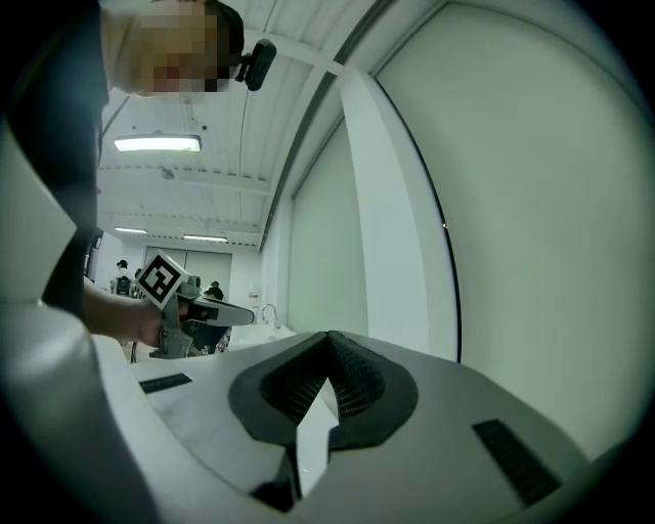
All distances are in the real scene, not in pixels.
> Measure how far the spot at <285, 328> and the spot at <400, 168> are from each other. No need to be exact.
The distance is about 152 centimetres.
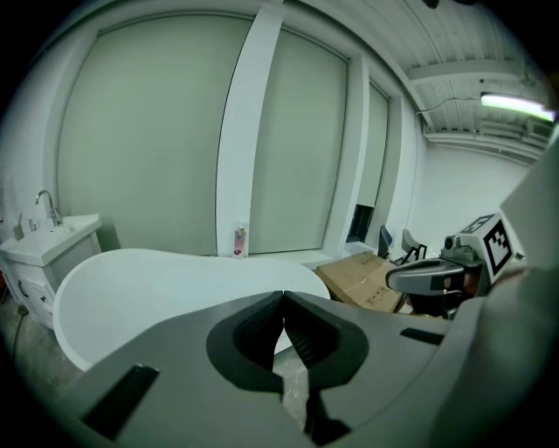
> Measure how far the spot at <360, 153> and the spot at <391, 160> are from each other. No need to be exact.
The distance is about 87 centimetres.
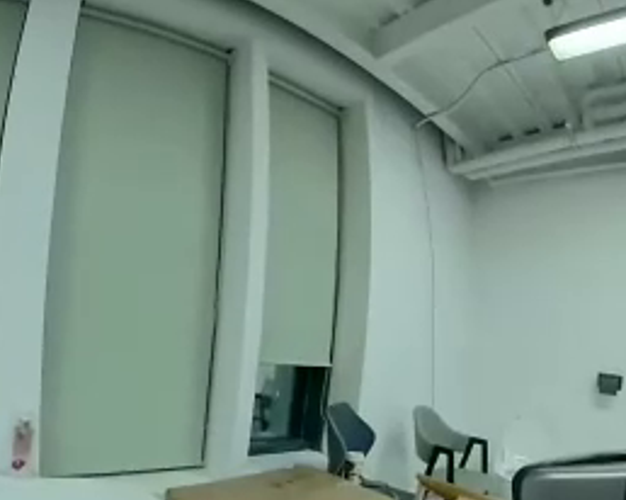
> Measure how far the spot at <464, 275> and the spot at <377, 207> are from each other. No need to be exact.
The distance is about 128 centimetres.
